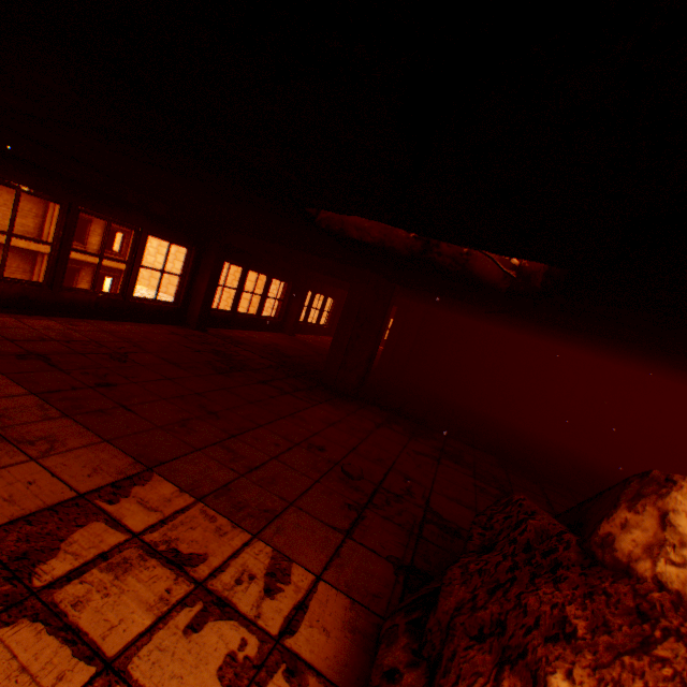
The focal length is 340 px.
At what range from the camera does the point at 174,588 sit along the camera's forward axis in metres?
1.96

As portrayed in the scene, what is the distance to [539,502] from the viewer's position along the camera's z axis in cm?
502

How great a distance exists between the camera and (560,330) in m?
5.85

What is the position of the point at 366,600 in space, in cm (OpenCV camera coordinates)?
(16, 174, 232)

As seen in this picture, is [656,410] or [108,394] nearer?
[108,394]

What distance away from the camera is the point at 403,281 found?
20.1 feet

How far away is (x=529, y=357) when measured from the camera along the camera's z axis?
1066cm

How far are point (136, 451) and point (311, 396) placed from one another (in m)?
3.62

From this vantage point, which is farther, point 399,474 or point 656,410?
point 656,410

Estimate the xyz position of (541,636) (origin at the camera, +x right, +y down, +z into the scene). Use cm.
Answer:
(67, 99, 116)

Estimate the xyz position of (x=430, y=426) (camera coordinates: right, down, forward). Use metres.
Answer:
(1.83, 1.74, 7.17)

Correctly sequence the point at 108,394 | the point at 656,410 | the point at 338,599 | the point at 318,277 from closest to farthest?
the point at 338,599 → the point at 108,394 → the point at 656,410 → the point at 318,277

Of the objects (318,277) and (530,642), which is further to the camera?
(318,277)

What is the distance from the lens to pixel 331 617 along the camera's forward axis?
211 cm

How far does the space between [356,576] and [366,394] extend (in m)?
5.64

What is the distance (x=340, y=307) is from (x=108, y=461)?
15682mm

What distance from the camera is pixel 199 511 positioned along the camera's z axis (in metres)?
2.62

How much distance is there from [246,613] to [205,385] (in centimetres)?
373

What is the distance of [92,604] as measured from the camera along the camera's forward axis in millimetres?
1741

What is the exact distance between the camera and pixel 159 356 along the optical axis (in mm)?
5855

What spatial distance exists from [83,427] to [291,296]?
1069cm

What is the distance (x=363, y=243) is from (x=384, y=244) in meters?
0.24

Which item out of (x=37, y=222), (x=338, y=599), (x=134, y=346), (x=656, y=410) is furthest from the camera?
(x=37, y=222)
